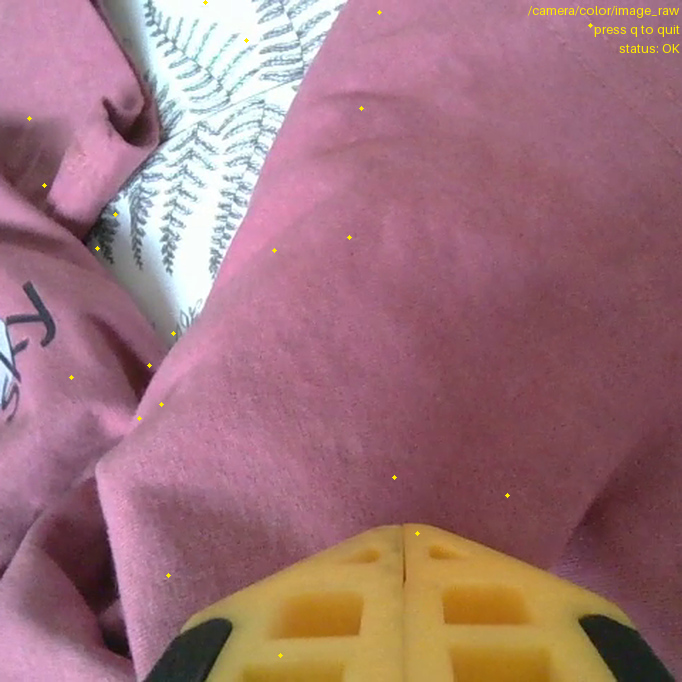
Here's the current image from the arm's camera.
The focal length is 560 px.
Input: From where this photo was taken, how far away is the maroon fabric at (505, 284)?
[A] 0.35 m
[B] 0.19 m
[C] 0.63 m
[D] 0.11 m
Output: D
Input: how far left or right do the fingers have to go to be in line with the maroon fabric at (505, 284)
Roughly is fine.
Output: right 0.02 m
